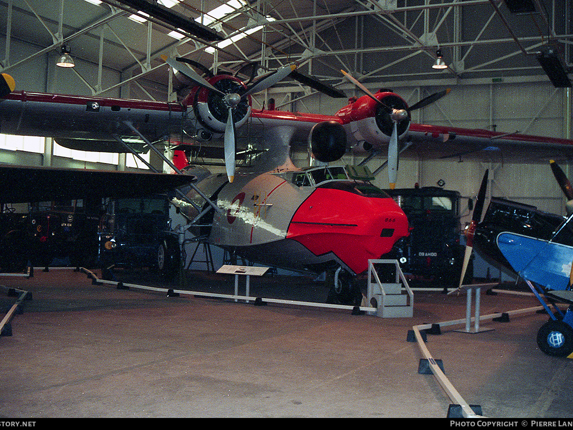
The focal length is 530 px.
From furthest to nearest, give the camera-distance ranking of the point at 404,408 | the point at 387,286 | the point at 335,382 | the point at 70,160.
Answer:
the point at 70,160
the point at 387,286
the point at 335,382
the point at 404,408

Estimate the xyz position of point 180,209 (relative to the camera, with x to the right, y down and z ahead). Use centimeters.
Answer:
(-295, -15, 1466)

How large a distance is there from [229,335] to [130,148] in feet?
21.9

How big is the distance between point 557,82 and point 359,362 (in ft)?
48.5

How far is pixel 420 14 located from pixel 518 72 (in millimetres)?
4853

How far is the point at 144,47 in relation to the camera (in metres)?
21.9

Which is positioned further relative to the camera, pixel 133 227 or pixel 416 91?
pixel 416 91

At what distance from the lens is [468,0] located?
551 inches

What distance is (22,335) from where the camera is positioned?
6.24 meters

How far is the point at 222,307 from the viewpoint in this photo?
916cm

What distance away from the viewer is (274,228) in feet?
32.5

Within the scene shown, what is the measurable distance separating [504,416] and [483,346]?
290cm

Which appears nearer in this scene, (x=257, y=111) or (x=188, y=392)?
(x=188, y=392)

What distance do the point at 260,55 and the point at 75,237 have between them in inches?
550

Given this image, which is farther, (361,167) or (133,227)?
(133,227)

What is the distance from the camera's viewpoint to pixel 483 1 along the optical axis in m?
12.9

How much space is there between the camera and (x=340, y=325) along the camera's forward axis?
7.67m

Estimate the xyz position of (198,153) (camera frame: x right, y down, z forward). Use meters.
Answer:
(-2.39, -1.68, 14.35)

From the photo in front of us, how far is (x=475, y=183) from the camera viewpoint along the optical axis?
22.7 m

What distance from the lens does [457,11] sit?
2140 cm

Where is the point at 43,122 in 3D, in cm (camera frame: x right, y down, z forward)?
(-514, -195, 1111)

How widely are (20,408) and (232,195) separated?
8603 mm

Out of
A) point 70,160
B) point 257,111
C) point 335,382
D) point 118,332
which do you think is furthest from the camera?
point 70,160
